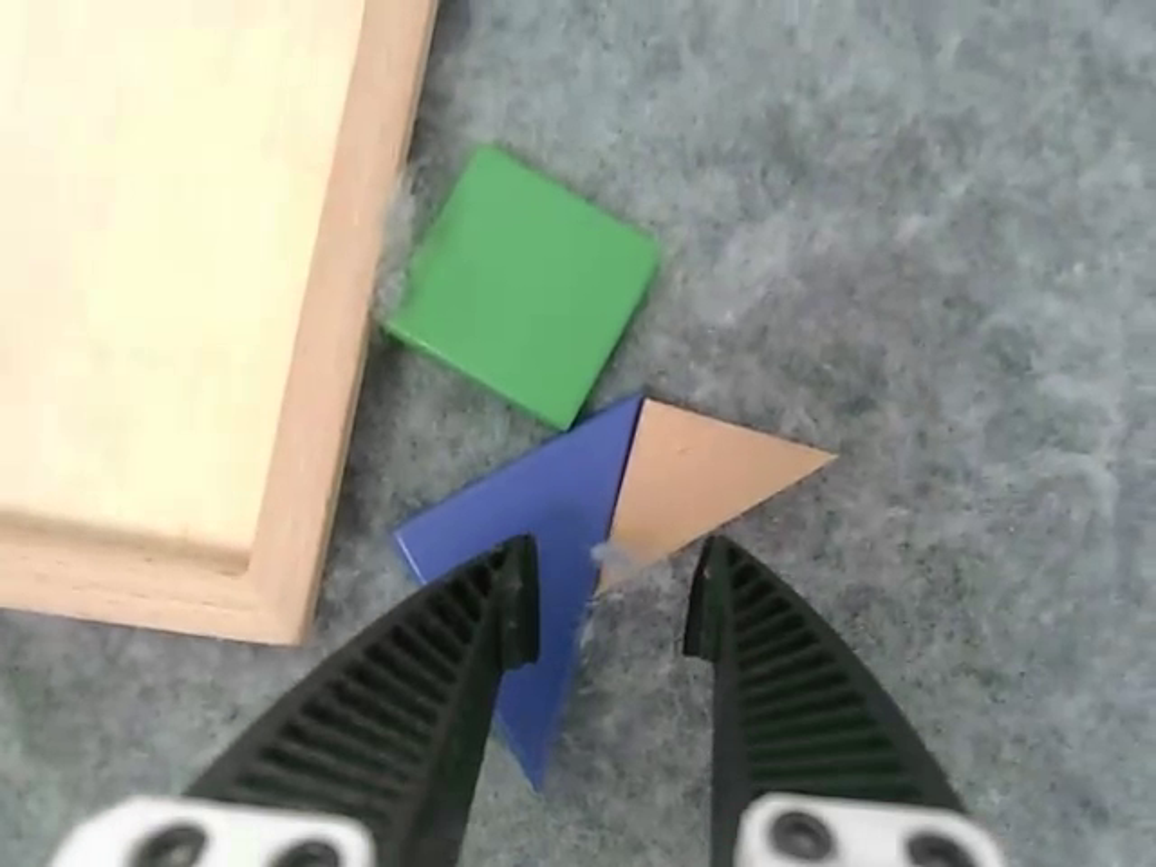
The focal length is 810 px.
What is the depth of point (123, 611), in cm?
12.5
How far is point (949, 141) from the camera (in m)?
0.155
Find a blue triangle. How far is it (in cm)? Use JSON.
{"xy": [555, 495], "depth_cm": 13.5}
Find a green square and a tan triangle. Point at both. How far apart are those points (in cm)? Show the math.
Green square: pixel (528, 279), depth ~ 13.7 cm
Tan triangle: pixel (699, 470), depth ~ 13.9 cm
Difference in the image plane ~ 4.4 cm
Depth difference = 13.9 - 13.7 = 0.2 cm
Straight-line distance = sqrt(difference in the image plane**2 + depth difference**2) = sqrt(4.4**2 + 0.2**2) = 4.4 cm
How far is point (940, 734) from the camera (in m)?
0.152
